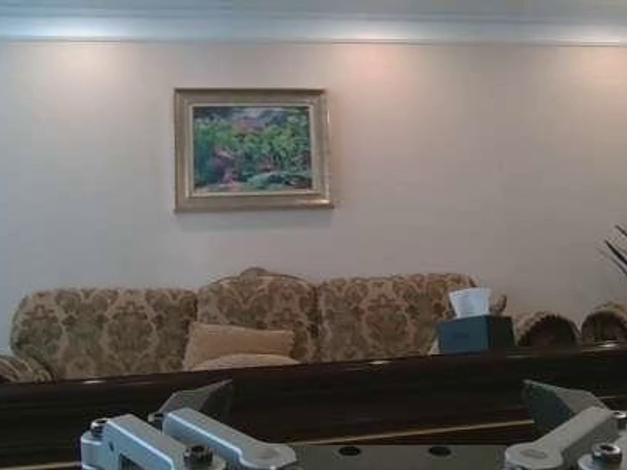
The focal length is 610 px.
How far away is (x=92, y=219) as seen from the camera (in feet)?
10.04

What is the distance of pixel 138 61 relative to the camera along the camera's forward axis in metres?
3.30

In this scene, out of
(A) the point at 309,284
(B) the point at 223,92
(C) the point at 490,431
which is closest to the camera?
(C) the point at 490,431

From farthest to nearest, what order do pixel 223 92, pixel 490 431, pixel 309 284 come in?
pixel 223 92, pixel 309 284, pixel 490 431

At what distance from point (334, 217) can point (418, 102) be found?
0.83 m

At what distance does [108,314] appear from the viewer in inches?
104.93

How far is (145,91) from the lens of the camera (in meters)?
3.26

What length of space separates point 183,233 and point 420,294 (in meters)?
1.21

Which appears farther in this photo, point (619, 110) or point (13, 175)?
point (619, 110)

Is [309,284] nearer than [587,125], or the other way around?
[309,284]

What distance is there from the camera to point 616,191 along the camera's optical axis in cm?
336.6

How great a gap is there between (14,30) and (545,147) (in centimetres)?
291.0

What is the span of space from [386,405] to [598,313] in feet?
4.72

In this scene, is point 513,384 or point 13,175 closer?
point 513,384

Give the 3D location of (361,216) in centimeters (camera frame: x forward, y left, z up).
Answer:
(319.1, -25.2, 9.7)

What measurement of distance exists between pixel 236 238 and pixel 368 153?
33.01 inches

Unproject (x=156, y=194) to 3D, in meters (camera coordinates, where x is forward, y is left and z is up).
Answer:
(3.125, 0.782, 0.202)

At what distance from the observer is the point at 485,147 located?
335.8 cm

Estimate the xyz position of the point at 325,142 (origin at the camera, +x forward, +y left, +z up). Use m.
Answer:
(3.264, -0.066, 0.487)

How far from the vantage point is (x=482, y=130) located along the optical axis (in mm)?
3381

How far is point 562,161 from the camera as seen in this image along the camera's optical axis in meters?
3.38

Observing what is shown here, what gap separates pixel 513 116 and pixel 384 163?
2.701 feet

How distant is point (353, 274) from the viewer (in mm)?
3105
